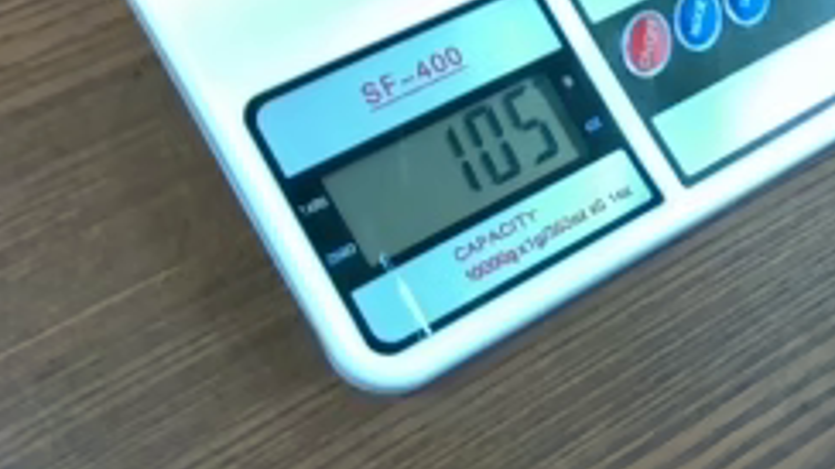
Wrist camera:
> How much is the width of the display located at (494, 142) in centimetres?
1.9 cm
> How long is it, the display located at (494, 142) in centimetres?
4.9 cm
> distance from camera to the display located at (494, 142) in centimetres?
22.4 cm
